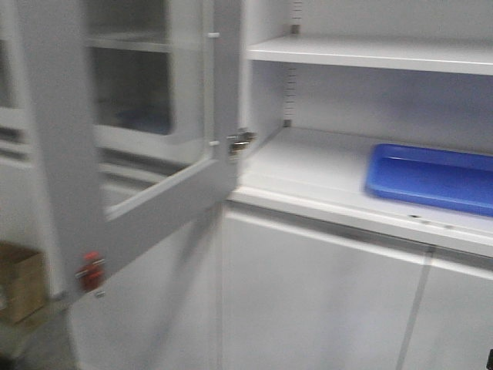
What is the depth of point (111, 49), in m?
0.469
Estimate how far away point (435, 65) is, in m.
0.676
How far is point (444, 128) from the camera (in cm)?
103.9
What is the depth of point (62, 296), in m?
1.278
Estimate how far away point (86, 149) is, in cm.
47.3
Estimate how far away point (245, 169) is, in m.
0.796
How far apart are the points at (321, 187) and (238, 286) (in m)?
0.368
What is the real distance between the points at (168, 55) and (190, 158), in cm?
61.1
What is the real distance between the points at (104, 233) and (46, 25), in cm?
26.8
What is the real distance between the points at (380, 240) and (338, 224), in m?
0.088
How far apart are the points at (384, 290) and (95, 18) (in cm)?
73.0
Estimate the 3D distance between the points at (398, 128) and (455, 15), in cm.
31.2
